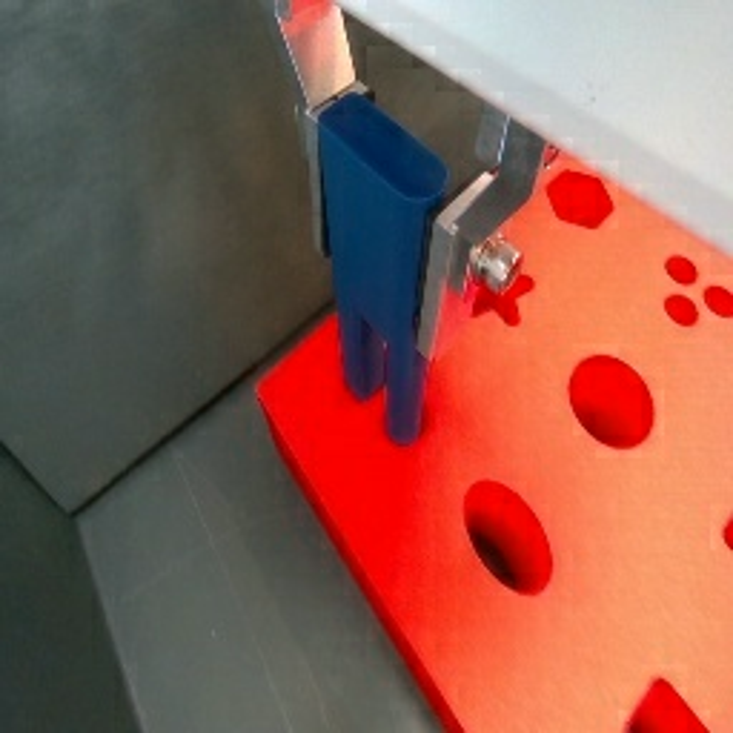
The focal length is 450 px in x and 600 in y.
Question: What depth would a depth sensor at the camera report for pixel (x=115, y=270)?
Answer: I'd estimate 22.8 centimetres.

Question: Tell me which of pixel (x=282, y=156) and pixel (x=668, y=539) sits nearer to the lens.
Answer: That's pixel (x=668, y=539).

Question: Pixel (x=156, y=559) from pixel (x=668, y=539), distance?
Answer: Looks like 23.0 centimetres.

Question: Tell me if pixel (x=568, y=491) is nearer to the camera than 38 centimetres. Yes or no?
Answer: yes

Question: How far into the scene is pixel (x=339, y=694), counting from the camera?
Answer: Around 19.8 centimetres.

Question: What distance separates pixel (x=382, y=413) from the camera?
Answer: Close to 19.9 centimetres.

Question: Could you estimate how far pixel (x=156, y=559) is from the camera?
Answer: Pixel (x=156, y=559) sits about 22.7 centimetres away.

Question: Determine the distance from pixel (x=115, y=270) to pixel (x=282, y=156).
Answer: That's roughly 10.1 centimetres.

